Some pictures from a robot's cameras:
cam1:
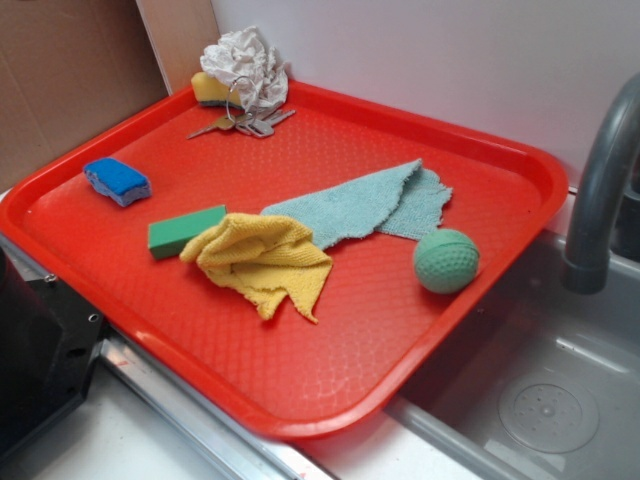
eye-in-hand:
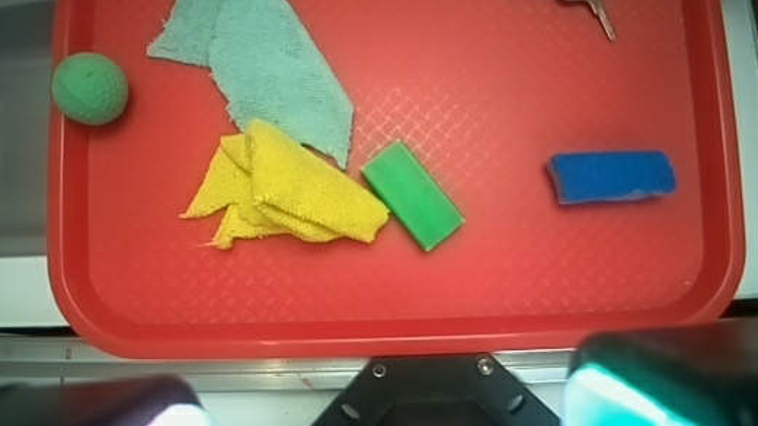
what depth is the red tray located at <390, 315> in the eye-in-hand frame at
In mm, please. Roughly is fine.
approximately 278 mm
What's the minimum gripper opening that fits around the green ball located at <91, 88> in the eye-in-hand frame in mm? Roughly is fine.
approximately 38 mm
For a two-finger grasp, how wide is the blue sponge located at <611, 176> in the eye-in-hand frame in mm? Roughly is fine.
approximately 29 mm
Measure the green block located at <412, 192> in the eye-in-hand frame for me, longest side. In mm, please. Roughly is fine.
approximately 60 mm
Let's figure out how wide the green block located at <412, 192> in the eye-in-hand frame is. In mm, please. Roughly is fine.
approximately 28 mm
